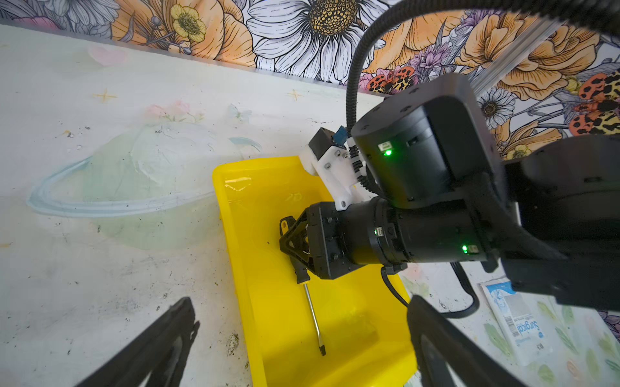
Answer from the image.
Q1. Which one is closer to the lens, point (147, 250) or point (408, 290), in this image?
A1. point (147, 250)

Q2. Point (323, 71) — depth?
A2. 56.4 centimetres

Q3. Guess how far point (205, 173) is from the lens.
A3. 32.0 centimetres

Q4. Figure out whether point (210, 82) or point (162, 328) is nearer the camera.
A4. point (162, 328)

Q5. What is the Euclidean distance between point (408, 290) and point (147, 250)?
A5. 35.9 centimetres

Q6. Tell me how far into the scene point (287, 348) sits, measured from the camera.
A6. 24.2 centimetres

Q7. What distance separates point (210, 82) from point (162, 328)?
A7. 43.3 centimetres

